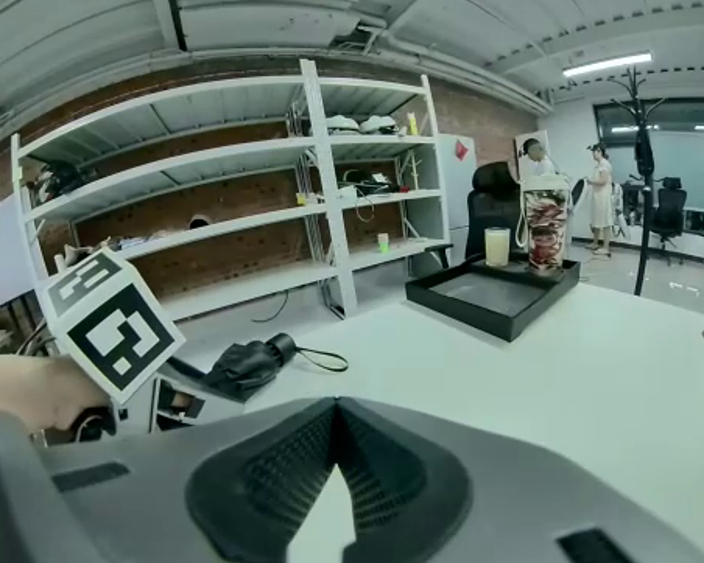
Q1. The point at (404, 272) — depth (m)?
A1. approx. 2.535 metres

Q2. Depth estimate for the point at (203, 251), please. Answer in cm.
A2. approx. 172.5 centimetres

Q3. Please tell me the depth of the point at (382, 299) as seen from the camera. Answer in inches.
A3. approx. 80.3 inches

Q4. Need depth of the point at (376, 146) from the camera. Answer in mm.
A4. approx. 1655 millimetres

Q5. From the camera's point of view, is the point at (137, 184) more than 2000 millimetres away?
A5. no

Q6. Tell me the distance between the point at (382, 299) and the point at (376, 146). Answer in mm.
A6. approx. 1245 millimetres

